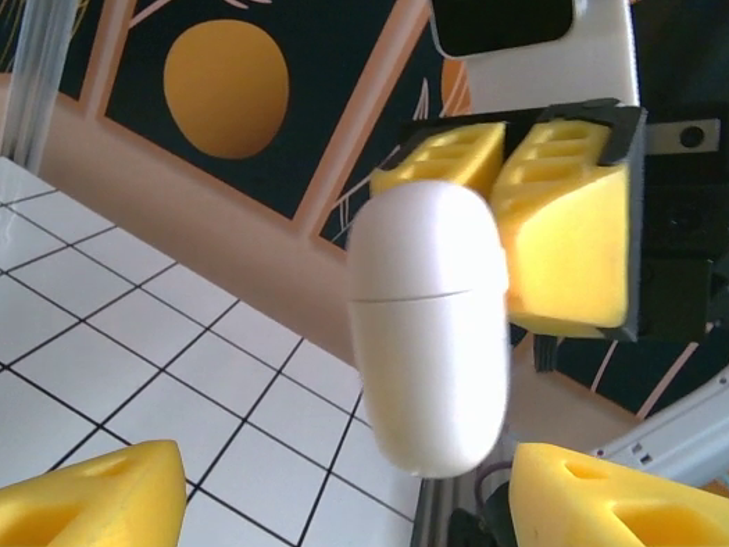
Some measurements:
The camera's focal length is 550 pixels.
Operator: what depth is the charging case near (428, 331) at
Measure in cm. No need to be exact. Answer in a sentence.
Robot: The depth of the charging case near (428, 331) is 8 cm.
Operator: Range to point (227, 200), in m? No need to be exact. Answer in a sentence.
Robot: Point (227, 200) has a depth from the camera of 0.76 m.
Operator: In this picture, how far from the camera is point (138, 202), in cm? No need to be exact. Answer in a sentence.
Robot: In camera coordinates, point (138, 202) has a depth of 79 cm.
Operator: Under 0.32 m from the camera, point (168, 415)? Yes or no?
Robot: no
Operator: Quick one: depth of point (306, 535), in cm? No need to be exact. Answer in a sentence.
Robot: Point (306, 535) appears at a camera distance of 48 cm.
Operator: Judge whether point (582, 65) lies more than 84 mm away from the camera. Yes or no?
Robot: yes
